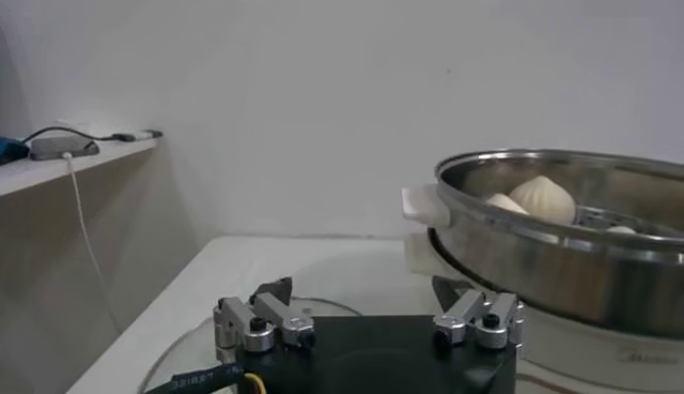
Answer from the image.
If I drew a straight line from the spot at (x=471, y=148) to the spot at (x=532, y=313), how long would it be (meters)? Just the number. 0.432
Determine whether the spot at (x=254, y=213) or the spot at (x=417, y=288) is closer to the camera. spot at (x=417, y=288)
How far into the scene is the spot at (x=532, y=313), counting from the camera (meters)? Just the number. 0.271
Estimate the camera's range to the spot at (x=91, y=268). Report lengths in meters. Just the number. 0.800
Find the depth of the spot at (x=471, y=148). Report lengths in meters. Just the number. 0.652
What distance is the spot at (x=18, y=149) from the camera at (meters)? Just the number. 0.490
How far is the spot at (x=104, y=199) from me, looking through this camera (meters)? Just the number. 0.743
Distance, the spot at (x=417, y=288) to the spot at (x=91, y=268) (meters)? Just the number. 0.740
